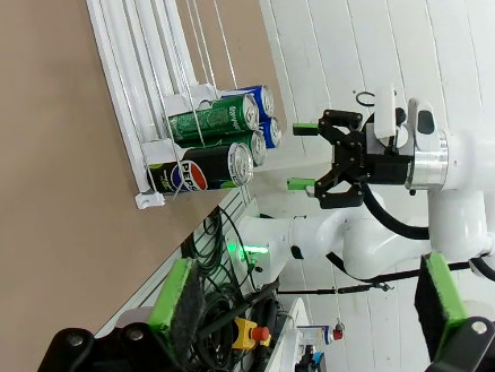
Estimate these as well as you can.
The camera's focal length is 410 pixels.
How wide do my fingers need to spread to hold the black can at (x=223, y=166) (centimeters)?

Looks like 5.0 cm.

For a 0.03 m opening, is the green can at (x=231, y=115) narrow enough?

no

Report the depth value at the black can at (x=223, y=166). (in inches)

That's 19.1 in.

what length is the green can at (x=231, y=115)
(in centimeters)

Roughly 13.1 cm.

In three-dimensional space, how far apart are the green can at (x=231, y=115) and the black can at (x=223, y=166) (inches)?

Around 3.4 in, point to point.

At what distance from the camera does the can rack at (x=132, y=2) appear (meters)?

About 0.555 m from the camera.

